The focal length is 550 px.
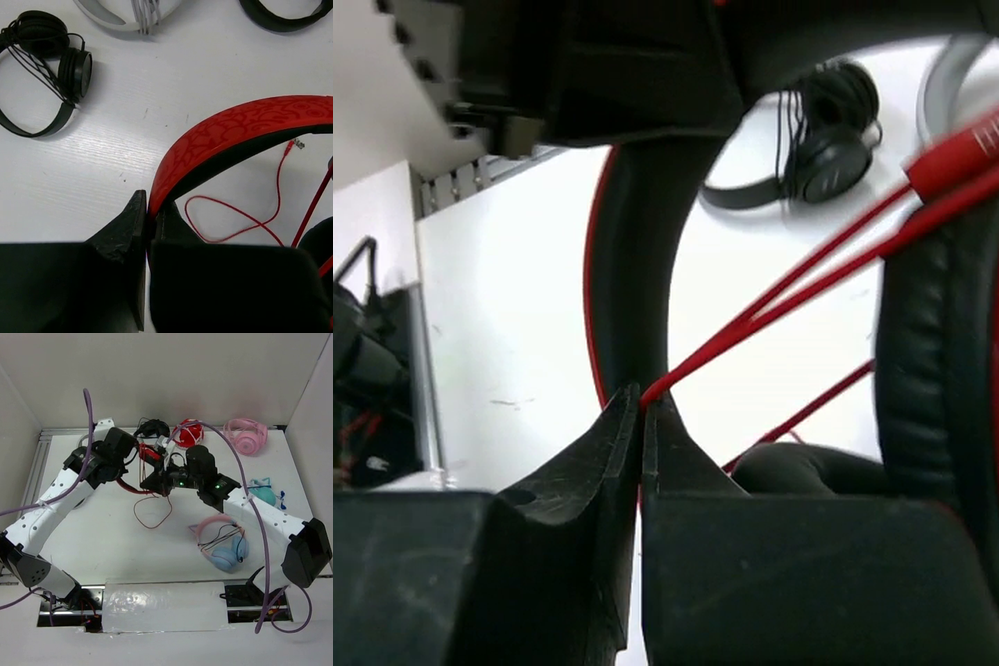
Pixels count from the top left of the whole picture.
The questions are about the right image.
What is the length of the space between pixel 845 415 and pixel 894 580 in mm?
387

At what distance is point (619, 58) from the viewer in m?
0.135

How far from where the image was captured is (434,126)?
0.627m

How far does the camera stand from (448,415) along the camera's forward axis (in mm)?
484

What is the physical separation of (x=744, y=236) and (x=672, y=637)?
477 millimetres

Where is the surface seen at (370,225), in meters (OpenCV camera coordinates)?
(-0.336, -0.123, 0.616)

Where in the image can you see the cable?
[805, 299]

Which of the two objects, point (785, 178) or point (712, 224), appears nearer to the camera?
point (785, 178)

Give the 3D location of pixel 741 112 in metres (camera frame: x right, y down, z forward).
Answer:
(0.025, -0.072, 0.177)

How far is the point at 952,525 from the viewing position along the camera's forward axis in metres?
0.034

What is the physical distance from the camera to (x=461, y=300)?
54.0 cm

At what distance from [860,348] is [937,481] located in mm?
302

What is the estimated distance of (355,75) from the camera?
1.833 feet

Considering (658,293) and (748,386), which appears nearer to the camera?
(658,293)

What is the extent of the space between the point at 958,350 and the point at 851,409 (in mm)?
293

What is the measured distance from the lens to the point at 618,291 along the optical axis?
17.2cm

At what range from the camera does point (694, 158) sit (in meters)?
0.175

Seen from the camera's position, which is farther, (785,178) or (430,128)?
(430,128)
